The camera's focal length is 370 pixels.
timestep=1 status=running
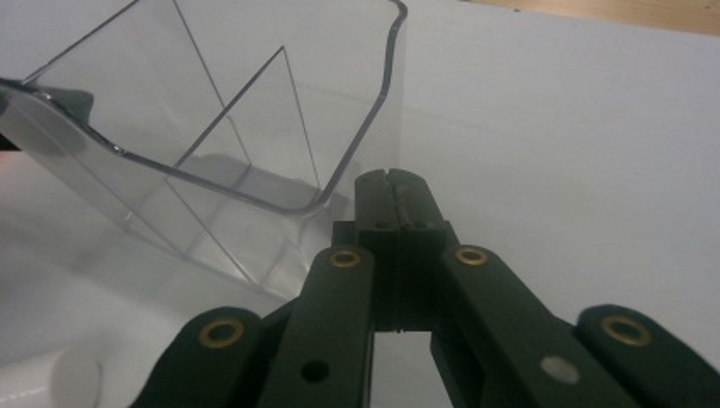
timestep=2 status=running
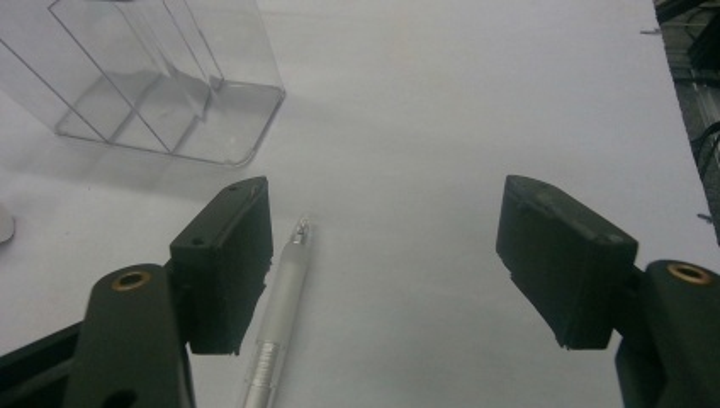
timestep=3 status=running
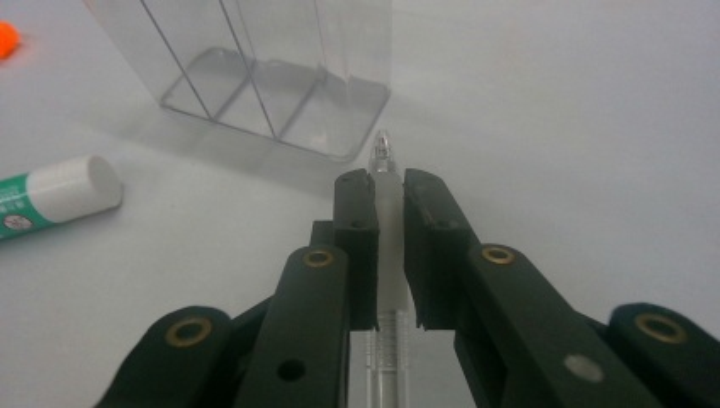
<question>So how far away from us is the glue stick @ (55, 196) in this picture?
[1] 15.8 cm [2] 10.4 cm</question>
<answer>1</answer>
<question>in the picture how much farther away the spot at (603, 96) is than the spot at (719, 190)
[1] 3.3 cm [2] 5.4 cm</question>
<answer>1</answer>
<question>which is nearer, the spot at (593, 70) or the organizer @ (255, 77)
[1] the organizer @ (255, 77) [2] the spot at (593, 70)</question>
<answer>1</answer>
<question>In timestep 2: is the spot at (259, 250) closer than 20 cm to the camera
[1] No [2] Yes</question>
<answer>2</answer>
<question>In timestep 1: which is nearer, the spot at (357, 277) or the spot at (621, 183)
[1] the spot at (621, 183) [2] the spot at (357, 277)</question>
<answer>2</answer>
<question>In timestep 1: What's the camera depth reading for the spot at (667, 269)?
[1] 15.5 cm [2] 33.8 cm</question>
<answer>1</answer>
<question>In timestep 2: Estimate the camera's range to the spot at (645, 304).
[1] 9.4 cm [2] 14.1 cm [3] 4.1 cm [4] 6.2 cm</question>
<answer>4</answer>
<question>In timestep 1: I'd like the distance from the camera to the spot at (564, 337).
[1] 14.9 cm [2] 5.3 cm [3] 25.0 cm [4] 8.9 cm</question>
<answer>2</answer>
